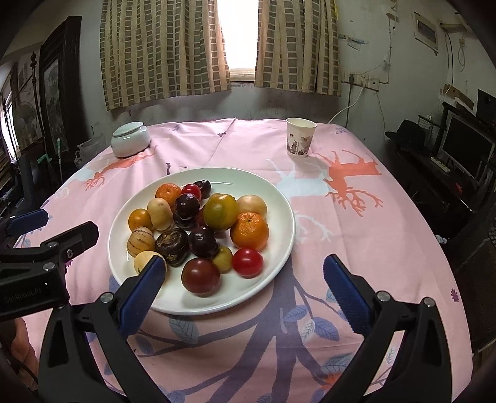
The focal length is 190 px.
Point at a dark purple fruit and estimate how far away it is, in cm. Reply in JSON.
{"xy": [186, 203], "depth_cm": 23.8}
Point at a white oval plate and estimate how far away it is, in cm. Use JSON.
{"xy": [173, 298], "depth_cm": 17.6}
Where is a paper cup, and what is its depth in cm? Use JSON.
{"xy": [300, 129], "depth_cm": 37.9}
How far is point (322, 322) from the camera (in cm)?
15.5
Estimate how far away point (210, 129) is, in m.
0.591
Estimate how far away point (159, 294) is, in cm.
17.8
